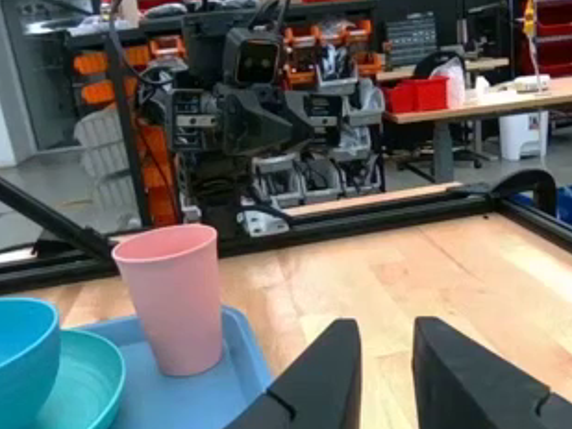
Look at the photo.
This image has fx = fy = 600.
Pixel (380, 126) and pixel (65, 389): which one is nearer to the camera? pixel (65, 389)
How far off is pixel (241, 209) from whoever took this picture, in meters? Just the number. 0.769
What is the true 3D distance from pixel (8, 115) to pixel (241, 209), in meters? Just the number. 5.166
